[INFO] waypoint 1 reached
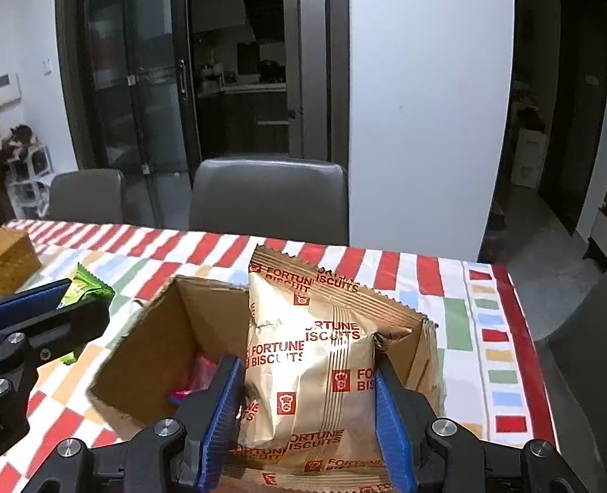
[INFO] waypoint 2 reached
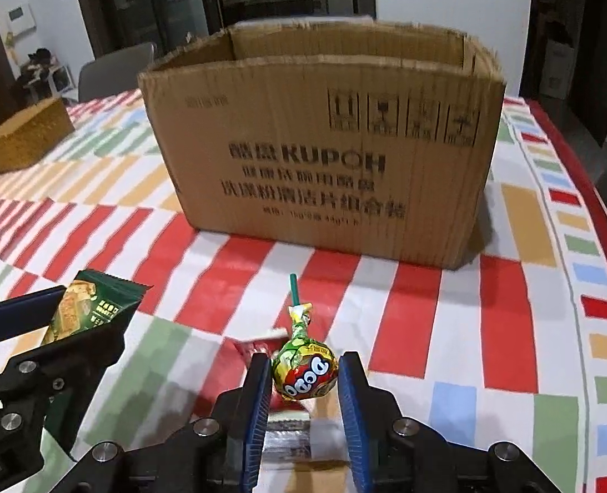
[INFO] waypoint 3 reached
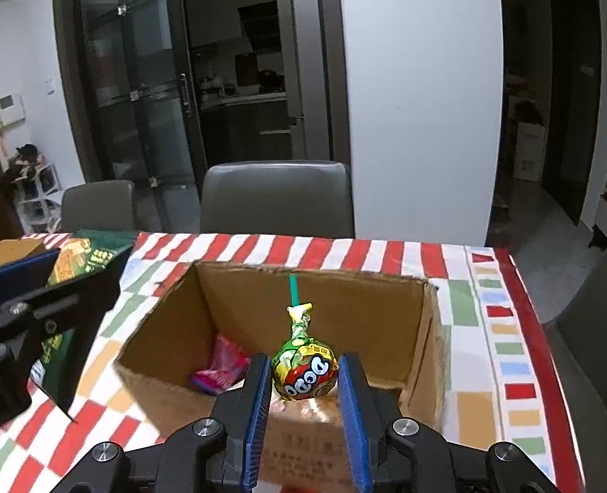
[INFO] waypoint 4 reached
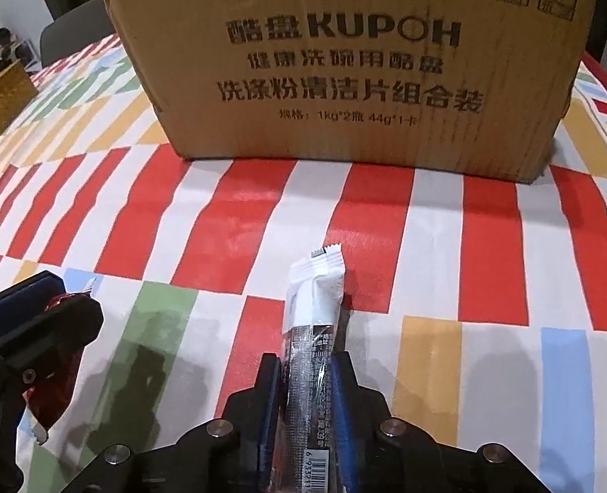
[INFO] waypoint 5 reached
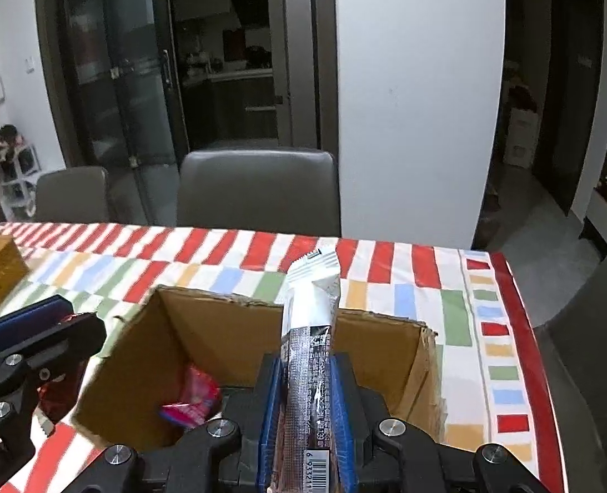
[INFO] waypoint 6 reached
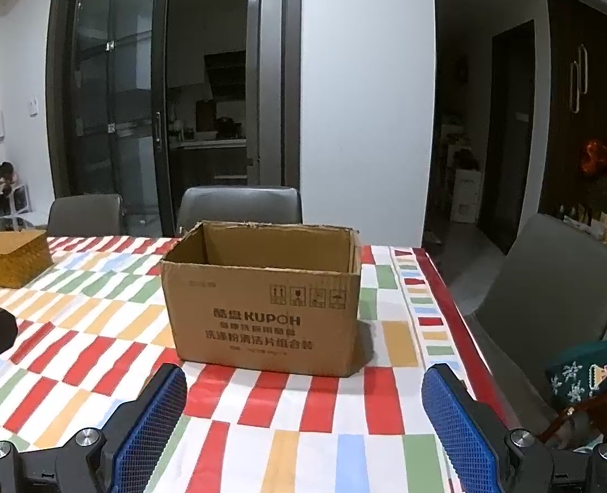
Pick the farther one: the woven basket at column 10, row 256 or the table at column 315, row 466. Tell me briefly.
The woven basket, I'd say.
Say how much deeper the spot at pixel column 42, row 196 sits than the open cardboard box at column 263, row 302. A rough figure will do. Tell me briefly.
Approximately 137 centimetres.
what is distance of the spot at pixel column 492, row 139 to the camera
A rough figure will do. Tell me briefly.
That's 296 centimetres.
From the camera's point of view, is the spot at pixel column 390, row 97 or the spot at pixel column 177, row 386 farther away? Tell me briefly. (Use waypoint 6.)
Probably the spot at pixel column 390, row 97.
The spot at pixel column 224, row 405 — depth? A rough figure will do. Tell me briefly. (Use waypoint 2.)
Looks like 9 centimetres.
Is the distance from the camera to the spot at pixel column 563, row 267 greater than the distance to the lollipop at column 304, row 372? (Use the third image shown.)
yes
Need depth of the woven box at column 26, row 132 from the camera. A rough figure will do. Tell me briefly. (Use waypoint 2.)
49 centimetres or so.
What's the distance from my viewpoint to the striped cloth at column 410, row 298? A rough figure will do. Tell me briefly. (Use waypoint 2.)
It's 23 centimetres away.
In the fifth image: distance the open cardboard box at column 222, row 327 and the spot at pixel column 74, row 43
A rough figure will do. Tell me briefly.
Best guess: 192 centimetres.
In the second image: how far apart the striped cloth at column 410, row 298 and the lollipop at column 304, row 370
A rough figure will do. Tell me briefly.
They're about 14 centimetres apart.
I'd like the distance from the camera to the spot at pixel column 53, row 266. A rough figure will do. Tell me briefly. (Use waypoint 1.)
I'd say 60 centimetres.
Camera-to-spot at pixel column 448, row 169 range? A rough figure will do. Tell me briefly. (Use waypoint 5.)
121 centimetres, roughly.
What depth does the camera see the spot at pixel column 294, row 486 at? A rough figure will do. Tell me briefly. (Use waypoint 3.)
Roughly 25 centimetres from the viewpoint.
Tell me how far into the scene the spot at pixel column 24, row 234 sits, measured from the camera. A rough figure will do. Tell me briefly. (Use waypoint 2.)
Its depth is about 35 centimetres.
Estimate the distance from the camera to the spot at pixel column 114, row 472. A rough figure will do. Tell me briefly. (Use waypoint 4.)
That's 5 centimetres.
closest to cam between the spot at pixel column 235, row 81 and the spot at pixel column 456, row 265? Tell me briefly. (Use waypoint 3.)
Should be the spot at pixel column 456, row 265.
